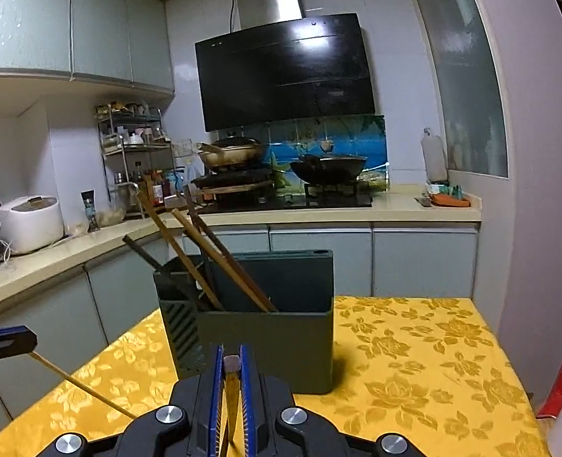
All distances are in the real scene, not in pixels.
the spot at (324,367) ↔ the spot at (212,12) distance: 1.90 metres.
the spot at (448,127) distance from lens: 1.30 metres.
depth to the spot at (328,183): 1.30 metres.
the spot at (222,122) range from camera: 1.54 metres.
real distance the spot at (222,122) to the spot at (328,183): 0.64 metres.
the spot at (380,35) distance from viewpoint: 1.37 metres.
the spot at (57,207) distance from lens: 1.03 metres.
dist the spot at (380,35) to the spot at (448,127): 0.56 metres.
